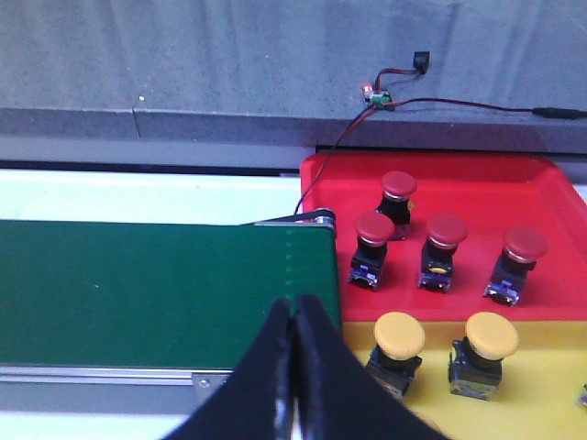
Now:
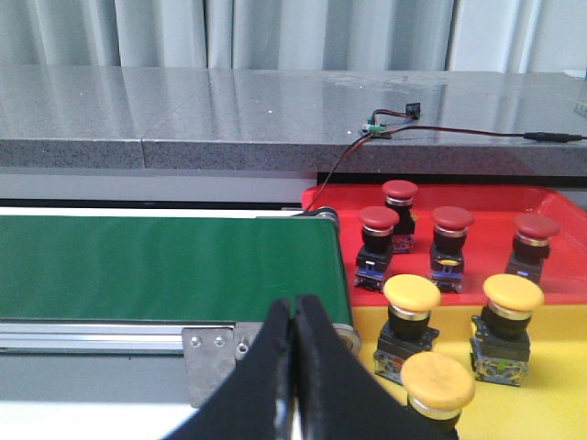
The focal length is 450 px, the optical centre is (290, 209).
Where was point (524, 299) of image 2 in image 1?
[499, 345]
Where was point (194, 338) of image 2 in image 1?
[202, 380]
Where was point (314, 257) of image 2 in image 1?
[311, 280]
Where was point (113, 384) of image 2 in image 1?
[132, 401]
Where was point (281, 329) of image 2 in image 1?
on the gripper
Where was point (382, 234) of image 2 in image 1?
[376, 245]
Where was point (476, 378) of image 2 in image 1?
[450, 390]
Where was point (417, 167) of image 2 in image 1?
[419, 141]
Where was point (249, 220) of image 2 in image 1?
[248, 226]
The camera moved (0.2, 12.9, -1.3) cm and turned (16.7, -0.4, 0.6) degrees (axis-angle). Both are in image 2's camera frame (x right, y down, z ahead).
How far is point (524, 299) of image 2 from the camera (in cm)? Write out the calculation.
In image 1: (499, 345)
Lens distortion: small
Without the rotation = (499, 345) rotated by (-16.7, 0.4, -0.6) degrees = (536, 505)
Disparity in y = 505 - 299 = 206 px
Pixels from centre = 505 - 209 = 296 px
Depth = (focal length * move down - pixels from centre * move ahead) / disparity = (450 * 12.9 - 296 * (-1.3)) / 206 = (5805 - (-384.8)) / 206 = 6189.8 / 206 = 30.0 cm
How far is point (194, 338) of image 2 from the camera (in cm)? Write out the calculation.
In image 1: (202, 380)
Lens distortion: small
Without the rotation = (202, 380) rotated by (-16.7, 0.4, -0.6) degrees = (193, 555)
Disparity in y = 555 - 338 = 217 px
Pixels from centre = 555 - 209 = 346 px
Depth = (focal length * move down - pixels from centre * move ahead) / disparity = (450 * 12.9 - 346 * (-1.3)) / 217 = (5805 - (-449.8)) / 217 = 6254.8 / 217 = 28.8 cm
